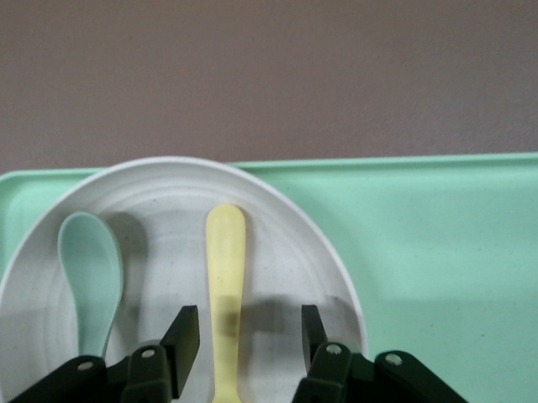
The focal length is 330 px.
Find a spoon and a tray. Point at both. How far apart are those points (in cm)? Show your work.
Spoon: at (88, 249), depth ≈ 17.9 cm
Tray: at (434, 234), depth ≈ 17.4 cm
Offset across the image ≈ 18.9 cm
Depth offset = 17.9 - 17.4 = 0.5 cm
Total distance = sqrt(offset across the image^2 + depth offset^2) = sqrt(18.9^2 + 0.5^2) = 18.9 cm
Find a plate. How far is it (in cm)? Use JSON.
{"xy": [155, 201], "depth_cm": 18.7}
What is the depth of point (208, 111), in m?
0.194
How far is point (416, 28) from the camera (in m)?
0.180
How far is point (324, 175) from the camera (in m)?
0.182
